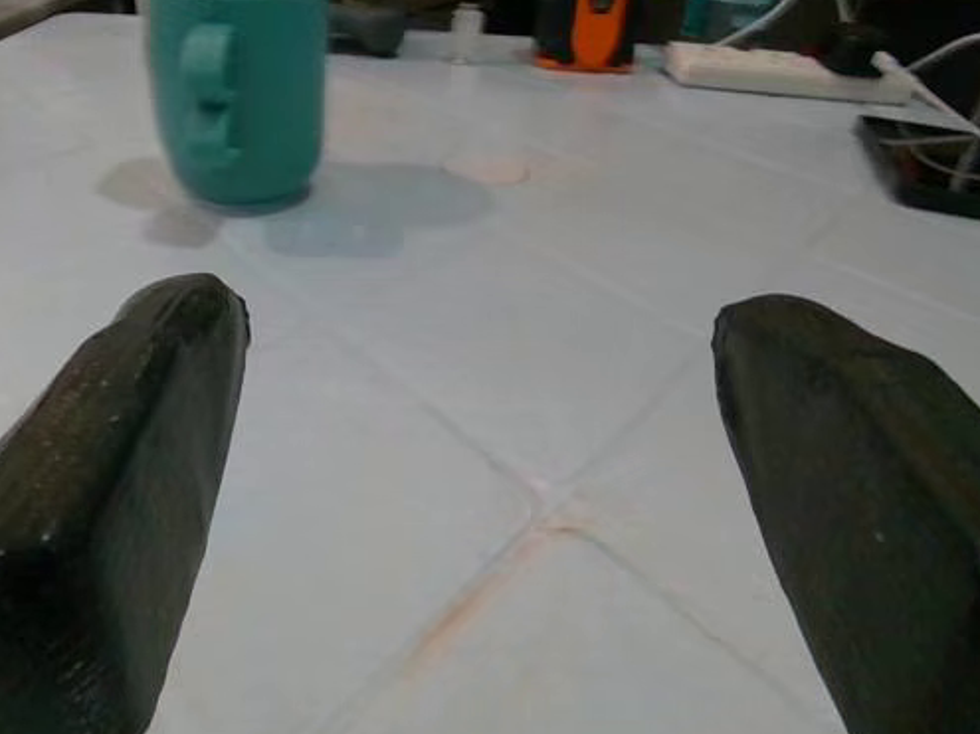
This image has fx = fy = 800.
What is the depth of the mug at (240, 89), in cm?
33.9
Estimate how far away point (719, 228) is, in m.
0.388
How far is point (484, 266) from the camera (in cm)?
33.5
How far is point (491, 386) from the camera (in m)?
0.260
